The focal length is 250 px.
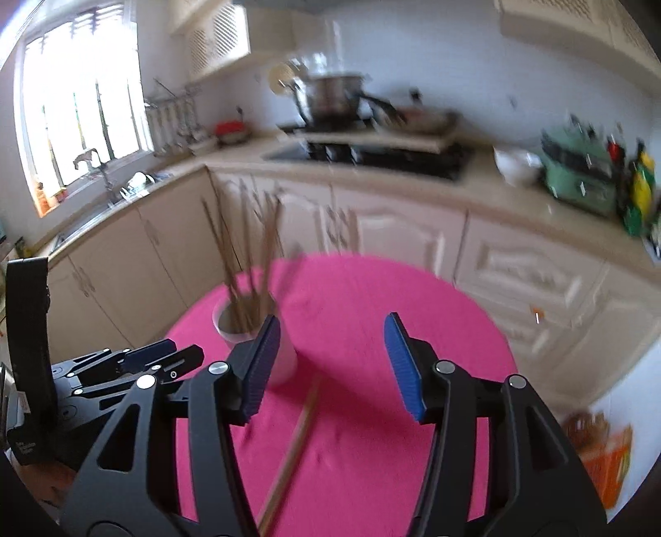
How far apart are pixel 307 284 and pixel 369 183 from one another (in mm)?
339

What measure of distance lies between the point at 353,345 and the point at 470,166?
0.654 m

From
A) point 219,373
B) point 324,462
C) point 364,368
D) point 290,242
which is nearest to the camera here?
point 219,373

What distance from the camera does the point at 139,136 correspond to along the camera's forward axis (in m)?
1.216

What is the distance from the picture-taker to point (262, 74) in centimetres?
129.0

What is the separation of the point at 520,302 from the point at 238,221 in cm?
124.1

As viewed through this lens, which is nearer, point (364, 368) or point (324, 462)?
point (324, 462)

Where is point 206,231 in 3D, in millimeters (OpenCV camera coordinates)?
(-681, -128, 1259)

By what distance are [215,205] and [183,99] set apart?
0.890m

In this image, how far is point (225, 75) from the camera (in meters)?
1.410

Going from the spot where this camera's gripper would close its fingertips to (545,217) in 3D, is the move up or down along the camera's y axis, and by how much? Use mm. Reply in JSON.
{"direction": "up", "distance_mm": 120}

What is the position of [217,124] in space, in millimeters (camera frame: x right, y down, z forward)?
(-801, -911, 1483)

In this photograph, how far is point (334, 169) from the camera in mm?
733

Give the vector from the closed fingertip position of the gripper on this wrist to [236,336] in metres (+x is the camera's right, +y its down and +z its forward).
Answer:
(-0.105, 0.051, 0.121)

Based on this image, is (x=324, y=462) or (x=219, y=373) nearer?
(x=219, y=373)

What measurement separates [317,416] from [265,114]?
171.0 cm

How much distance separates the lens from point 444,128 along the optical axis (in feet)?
2.159

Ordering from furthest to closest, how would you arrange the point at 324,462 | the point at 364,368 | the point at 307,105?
the point at 307,105, the point at 364,368, the point at 324,462

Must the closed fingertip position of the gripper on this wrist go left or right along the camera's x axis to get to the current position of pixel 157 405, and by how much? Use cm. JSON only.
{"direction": "left", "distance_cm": 5.6}

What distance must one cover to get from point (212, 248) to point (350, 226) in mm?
907

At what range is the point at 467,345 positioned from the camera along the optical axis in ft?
1.036

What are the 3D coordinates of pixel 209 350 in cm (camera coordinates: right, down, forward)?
(-19.7, 15.2, 35.4)

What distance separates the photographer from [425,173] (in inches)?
25.34

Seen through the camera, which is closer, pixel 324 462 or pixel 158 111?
pixel 324 462

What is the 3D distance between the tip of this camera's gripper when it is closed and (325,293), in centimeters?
31.2

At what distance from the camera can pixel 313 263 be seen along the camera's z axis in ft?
1.672

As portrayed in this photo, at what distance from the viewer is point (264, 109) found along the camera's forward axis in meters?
1.453
